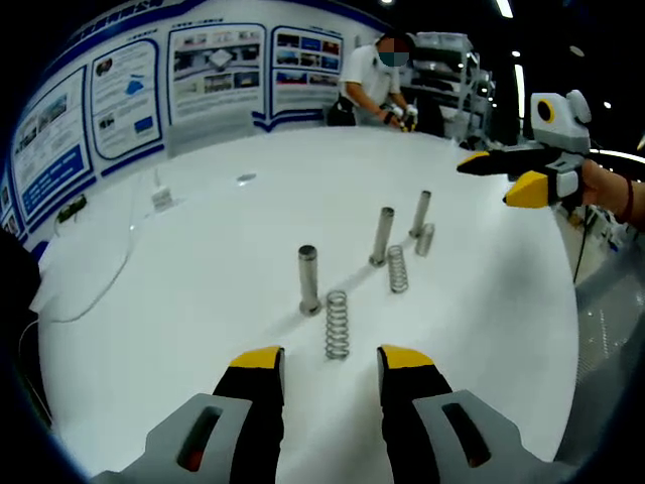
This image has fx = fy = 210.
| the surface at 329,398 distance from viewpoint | 4.3 inches |
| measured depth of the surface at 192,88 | 47.3 inches |
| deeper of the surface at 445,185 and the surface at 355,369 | the surface at 445,185 |
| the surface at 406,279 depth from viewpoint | 7.2 inches |
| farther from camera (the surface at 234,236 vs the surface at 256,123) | the surface at 256,123 |
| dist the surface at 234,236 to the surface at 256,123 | 83.5 inches |
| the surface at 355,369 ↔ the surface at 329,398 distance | 1.1 inches |
